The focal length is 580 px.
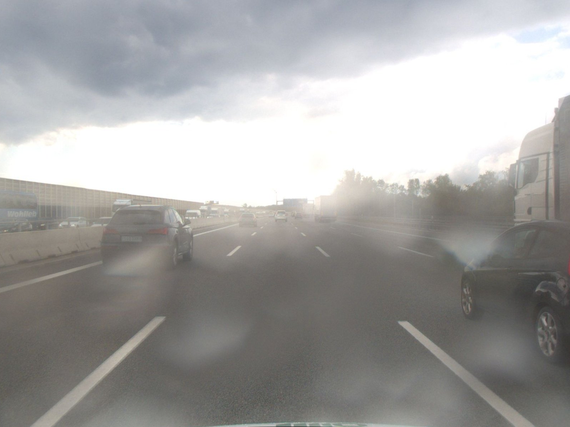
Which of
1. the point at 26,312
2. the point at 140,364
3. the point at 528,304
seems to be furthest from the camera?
the point at 26,312

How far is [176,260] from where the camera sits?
52.2ft

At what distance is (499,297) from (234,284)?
20.6 ft

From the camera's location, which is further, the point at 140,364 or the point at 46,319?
the point at 46,319

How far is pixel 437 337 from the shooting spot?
708cm

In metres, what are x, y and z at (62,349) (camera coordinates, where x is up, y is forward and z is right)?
(-1.43, 6.36, -2.45)

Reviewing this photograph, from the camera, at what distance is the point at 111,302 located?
9585 mm

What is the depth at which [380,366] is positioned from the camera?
5715mm

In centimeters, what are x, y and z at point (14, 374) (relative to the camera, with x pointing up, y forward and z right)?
(-146, 551, -258)

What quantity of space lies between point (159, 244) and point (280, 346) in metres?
7.01

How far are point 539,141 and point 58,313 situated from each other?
11.9m

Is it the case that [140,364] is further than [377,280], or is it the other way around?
[377,280]

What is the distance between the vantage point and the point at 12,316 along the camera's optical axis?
329 inches

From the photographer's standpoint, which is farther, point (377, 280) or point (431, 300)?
point (377, 280)

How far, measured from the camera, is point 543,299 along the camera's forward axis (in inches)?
243

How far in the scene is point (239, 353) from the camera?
621cm

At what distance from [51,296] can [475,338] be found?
7.31 m

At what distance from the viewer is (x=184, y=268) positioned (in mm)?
15395

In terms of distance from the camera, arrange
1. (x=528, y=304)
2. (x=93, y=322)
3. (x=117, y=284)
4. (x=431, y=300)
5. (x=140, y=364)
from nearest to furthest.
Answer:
(x=140, y=364)
(x=528, y=304)
(x=93, y=322)
(x=431, y=300)
(x=117, y=284)

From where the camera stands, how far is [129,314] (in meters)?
8.58

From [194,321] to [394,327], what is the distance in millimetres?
2739

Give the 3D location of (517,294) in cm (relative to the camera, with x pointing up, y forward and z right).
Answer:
(-91, 680, 276)

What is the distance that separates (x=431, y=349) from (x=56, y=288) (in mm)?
7821
